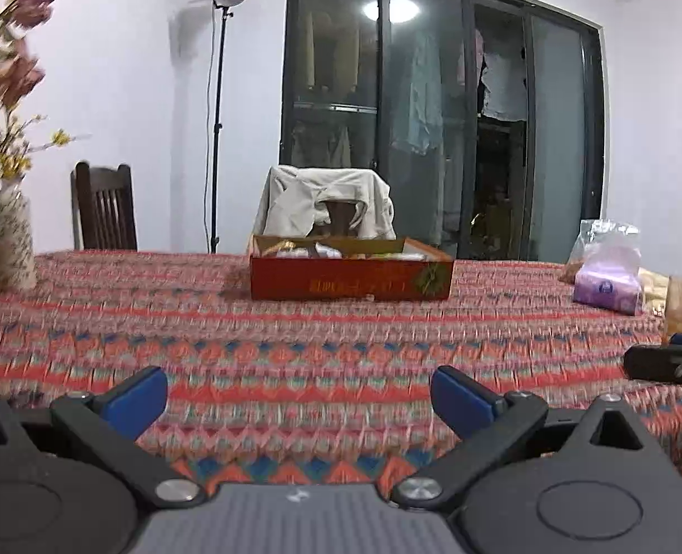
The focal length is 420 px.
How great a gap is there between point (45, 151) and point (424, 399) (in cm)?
94.2

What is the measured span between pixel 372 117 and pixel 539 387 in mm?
2282

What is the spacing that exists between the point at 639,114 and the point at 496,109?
4.047 ft

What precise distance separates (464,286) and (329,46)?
201.8 cm

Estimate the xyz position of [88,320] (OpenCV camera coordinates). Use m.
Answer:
(-0.314, 0.057, 0.450)

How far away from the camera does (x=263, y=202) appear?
5.170 feet

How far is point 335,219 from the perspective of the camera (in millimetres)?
1616

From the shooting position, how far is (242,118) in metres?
2.03

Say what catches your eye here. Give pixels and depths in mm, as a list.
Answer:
- jacket-draped chair [329, 200]: 1586 mm
- orange snack box [351, 278]: 628 mm
- table [304, 342]: 465 mm

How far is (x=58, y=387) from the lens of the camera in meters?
0.29

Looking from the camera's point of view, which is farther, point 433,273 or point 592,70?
point 592,70

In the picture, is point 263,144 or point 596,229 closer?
point 596,229

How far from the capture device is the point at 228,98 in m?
1.99

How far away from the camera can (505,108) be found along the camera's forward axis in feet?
9.89

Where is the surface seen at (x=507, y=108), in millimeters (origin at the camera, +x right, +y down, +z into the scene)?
(1381, -1353, 3005)

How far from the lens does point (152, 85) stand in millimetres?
1541

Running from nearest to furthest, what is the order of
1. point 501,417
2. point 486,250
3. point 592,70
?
point 501,417
point 592,70
point 486,250

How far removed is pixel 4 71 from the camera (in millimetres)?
281
